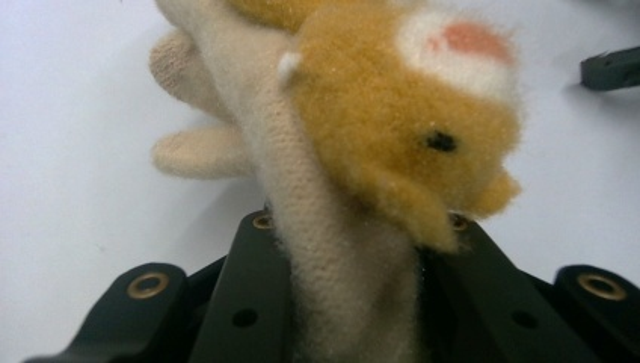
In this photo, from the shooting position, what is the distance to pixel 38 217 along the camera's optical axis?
6.14 inches

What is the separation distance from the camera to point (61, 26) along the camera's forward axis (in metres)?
0.189

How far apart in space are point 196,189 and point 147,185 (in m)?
0.025

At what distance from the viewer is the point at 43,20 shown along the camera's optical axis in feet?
0.621

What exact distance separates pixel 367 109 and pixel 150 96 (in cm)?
15.8

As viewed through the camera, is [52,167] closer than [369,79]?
No

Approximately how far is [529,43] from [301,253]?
22.0 centimetres

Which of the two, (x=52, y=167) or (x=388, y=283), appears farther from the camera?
(x=52, y=167)

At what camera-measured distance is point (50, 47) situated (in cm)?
18.4

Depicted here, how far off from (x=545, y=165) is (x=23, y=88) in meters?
0.290

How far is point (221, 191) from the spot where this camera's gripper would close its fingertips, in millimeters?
81

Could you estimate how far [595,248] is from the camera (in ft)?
0.559

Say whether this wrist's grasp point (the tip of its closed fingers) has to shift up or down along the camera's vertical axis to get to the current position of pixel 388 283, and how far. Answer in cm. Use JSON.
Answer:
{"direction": "down", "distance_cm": 2.0}

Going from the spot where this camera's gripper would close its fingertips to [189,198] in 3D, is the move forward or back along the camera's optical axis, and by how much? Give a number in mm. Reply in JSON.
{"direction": "forward", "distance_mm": 52}

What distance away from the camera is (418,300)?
0.072 m

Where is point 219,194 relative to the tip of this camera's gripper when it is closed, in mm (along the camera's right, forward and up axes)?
(-61, 54, -4)

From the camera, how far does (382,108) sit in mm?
63

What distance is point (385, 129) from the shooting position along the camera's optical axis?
0.063 metres

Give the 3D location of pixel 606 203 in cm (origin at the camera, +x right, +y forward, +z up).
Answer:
(15.7, 17.9, -1.2)

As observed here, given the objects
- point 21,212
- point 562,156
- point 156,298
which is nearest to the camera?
point 156,298

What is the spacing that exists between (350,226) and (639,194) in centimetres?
20.6

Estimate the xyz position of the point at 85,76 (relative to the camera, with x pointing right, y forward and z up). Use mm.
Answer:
(-130, 180, 58)

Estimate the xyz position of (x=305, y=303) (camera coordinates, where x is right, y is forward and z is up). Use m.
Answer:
(-0.003, 0.067, -0.025)

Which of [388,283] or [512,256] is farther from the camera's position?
[512,256]

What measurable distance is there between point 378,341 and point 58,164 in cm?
17.8

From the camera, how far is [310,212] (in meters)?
0.069

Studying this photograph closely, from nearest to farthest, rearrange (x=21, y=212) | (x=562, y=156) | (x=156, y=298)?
(x=156, y=298) < (x=21, y=212) < (x=562, y=156)
